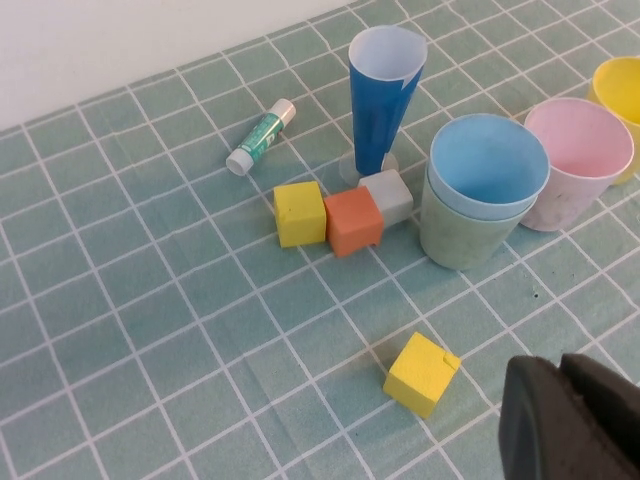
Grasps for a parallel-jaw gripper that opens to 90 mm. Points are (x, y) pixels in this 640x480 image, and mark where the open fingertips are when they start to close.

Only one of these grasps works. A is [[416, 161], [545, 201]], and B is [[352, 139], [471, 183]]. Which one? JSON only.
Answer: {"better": "A", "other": "blocked"}

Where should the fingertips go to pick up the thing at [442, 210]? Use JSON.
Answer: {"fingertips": [[416, 160], [544, 206]]}

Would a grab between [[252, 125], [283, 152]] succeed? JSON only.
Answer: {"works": true}

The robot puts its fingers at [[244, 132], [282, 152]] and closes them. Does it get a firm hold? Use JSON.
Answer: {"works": true}

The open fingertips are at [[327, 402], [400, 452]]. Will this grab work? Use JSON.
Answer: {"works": false, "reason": "misses"}

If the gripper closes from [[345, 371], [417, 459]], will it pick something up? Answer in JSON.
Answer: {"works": false, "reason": "slips"}

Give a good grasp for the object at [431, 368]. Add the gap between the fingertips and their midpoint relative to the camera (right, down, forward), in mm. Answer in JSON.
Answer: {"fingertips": [[381, 357], [455, 405]], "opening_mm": 57, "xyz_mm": [65, 91, 412]}

